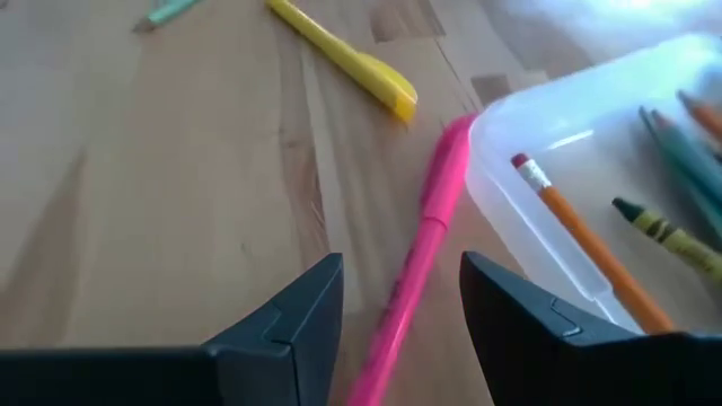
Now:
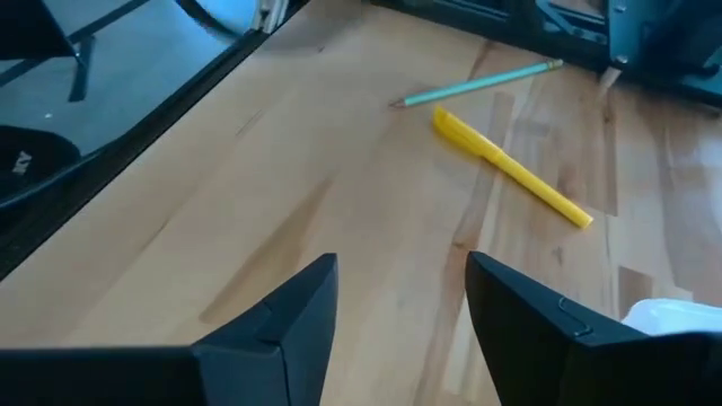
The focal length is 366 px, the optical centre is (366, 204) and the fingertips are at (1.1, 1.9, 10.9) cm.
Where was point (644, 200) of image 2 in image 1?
[464, 9]
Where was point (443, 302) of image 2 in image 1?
[298, 211]
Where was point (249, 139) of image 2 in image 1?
out of view
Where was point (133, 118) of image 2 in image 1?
out of view
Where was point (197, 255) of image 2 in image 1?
out of view
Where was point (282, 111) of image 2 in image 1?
out of view
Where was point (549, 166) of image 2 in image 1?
[357, 14]
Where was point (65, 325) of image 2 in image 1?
out of view
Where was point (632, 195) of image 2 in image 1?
[450, 10]
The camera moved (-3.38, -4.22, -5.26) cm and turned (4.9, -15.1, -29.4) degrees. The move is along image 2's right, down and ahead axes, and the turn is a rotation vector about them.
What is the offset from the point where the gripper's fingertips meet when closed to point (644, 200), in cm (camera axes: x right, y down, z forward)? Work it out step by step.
Match in image 1: (464, 9)
Lens distortion: small
With the camera's turn undone = (464, 9) rotated by (-4.9, 15.1, 29.4) degrees = (658, 127)
Shift in y = 127 − 200 = -73 px
Pixels from centre = 127 − 204 = -77 px
Depth = (focal length × move down − pixels from centre × move ahead) ÷ shift = (366 × (-4.22) − (-77) × (-5.26)) ÷ (-73) = (-1544.52 − 405.02) ÷ (-73) = -1949.54 ÷ (-73) = 26.7 cm
Right of the camera ≈ 20.6 cm
Down from the camera ≈ -0.3 cm
From the fingertips = (right, down, depth) − fingertips = (20.6, -0.3, 26.7) − (1.1, 1.9, 10.9) = (19.5, -2.2, 15.8) cm
Would closing now pinch that exact spot? no
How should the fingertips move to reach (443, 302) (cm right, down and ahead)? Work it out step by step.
Match in image 1: (298, 211)
Lens distortion: small
With the camera's turn undone = (298, 211) rotated by (-4.9, 15.1, 29.4) degrees = (389, 231)
Shift in y = 231 − 302 = -71 px
Pixels from centre = 231 − 204 = 27 px
Depth = (focal length × move down − pixels from centre × move ahead) ÷ shift = (366 × (-4.22) − 27 × (-5.26)) ÷ (-71) = (-1544.52 − (-142.02)) ÷ (-71) = -1402.5 ÷ (-71) = 19.8 cm
Right of the camera = (x − centre x) × depth ÷ focal length = (443 − 366) × 19.8 ÷ 366 = 4.2 cm
Down from the camera = (y − centre y) × depth ÷ focal length = (302 − 204) × 19.8 ÷ 366 = 5.3 cm
From the fingertips = (right, down, depth) − fingertips = (4.2, 5.3, 19.8) − (1.1, 1.9, 10.9) = (3.1, 3.4, 8.9) cm
Would closing now pinch that exact spot? no
